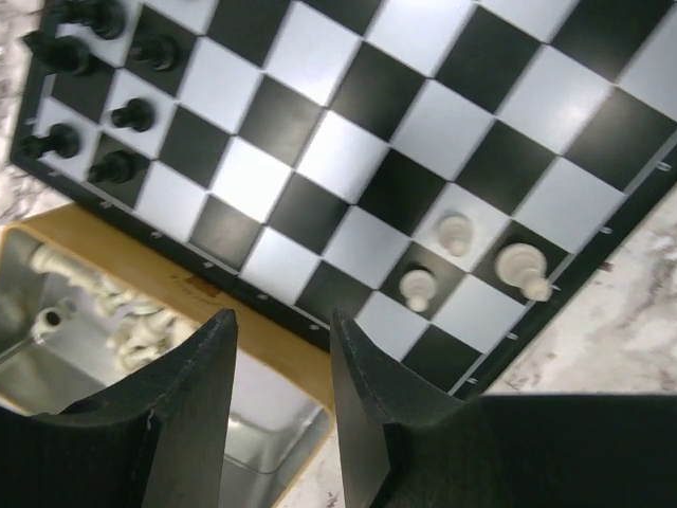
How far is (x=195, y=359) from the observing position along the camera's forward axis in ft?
0.312

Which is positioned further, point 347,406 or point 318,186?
point 318,186

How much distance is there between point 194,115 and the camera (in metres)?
0.210

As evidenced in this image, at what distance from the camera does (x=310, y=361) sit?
23.4cm

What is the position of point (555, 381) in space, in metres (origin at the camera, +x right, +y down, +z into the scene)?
(0.115, 0.068, 0.251)

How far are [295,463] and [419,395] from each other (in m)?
0.201

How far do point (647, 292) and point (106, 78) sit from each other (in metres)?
0.278

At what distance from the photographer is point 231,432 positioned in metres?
0.292

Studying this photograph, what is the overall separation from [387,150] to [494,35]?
6.0 centimetres

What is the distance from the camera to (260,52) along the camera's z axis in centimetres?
19.7

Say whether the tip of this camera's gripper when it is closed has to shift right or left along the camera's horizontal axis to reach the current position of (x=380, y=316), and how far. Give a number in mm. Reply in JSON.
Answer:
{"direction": "right", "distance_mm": 39}

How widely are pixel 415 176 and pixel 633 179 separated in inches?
3.45

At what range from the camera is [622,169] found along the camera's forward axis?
0.196 m

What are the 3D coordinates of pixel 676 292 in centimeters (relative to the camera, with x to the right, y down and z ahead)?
(15.9, 1.8, 22.7)

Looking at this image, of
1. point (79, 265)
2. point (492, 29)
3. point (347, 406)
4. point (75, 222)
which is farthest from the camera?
point (79, 265)

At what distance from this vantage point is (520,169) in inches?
7.90

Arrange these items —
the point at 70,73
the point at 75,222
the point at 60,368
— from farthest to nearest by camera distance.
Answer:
the point at 60,368 > the point at 75,222 > the point at 70,73

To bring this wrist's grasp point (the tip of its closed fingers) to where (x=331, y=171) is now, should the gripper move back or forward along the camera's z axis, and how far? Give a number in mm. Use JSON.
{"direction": "forward", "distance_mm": 63}

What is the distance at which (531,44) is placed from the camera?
0.605 feet

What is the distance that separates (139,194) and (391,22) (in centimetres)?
14.5

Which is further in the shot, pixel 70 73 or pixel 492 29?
pixel 70 73

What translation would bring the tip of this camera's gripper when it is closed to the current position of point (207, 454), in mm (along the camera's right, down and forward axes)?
(-10, 23, -52)

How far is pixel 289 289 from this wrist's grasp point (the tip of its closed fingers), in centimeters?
8.8

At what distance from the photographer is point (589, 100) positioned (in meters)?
0.188

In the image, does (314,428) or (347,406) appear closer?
(347,406)

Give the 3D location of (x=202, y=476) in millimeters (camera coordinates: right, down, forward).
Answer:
(-28, 46, 91)

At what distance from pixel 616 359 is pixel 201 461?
0.228 meters
